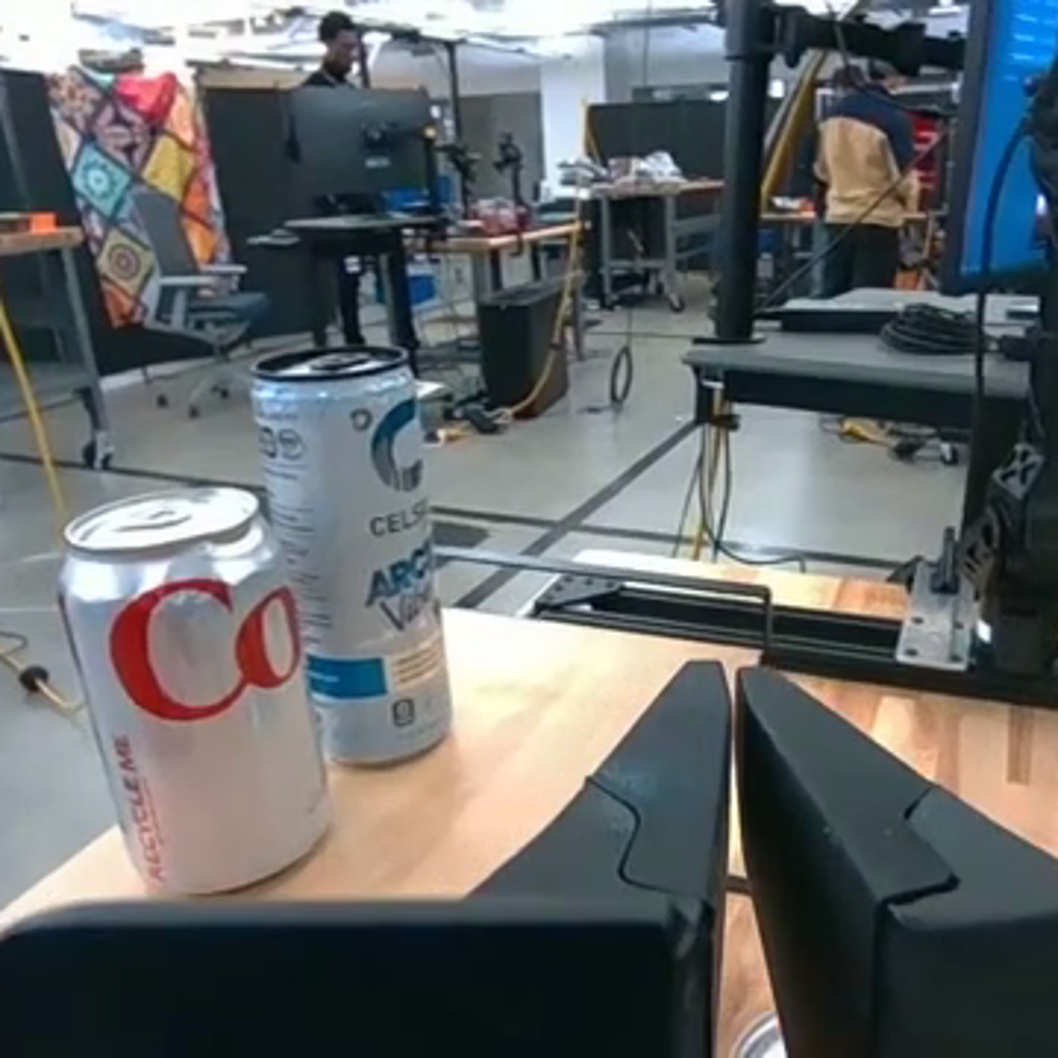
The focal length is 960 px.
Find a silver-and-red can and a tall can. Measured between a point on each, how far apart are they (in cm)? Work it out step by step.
Silver-and-red can: at (174, 583), depth ≈ 26.7 cm
Tall can: at (336, 407), depth ≈ 31.8 cm
Offset in the image plane ≈ 6.4 cm
Depth offset = 31.8 - 26.7 = 5.1 cm
Straight-line distance = √(offset in the image plane² + depth offset²) = √(6.4² + 5.1²) = 8.2 cm
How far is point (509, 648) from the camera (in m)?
0.46
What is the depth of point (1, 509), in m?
3.40
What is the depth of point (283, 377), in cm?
32.1
